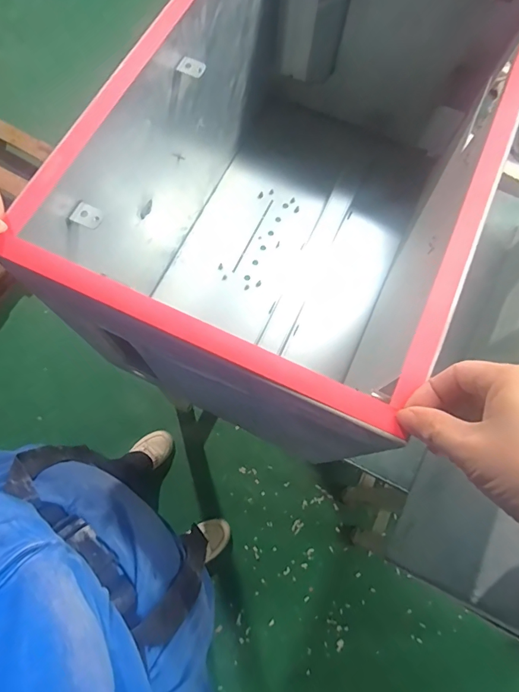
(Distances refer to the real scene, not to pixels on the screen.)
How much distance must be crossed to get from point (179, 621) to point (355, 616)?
949 millimetres

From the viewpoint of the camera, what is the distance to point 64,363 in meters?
1.359

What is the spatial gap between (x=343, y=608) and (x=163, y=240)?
42.60 inches

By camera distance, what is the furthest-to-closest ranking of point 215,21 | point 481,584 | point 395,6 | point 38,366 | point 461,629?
point 38,366, point 461,629, point 395,6, point 215,21, point 481,584

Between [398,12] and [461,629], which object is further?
[461,629]

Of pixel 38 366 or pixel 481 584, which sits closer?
pixel 481 584

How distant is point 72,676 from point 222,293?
47.8 cm

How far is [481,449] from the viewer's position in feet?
0.652

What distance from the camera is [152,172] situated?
46.2cm

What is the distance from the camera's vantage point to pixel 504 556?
0.321 metres

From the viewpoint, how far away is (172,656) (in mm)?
387

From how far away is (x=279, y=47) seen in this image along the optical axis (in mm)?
603

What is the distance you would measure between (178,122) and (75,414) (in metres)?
1.048

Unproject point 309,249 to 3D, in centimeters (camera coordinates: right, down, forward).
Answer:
(7.3, -14.8, 64.3)

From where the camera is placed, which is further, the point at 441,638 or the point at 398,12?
the point at 441,638

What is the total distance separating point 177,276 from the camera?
62.5 cm

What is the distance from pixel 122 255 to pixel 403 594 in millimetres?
1180

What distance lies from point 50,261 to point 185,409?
1045 millimetres

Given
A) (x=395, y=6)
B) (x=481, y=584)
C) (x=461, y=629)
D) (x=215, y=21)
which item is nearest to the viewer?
(x=481, y=584)

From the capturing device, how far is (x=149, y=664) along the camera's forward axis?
369 mm

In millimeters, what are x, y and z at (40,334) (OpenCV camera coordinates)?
(-724, -42, 1375)

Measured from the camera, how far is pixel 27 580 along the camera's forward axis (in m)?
0.218

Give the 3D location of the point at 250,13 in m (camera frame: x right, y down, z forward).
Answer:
(-0.013, -0.414, 0.516)
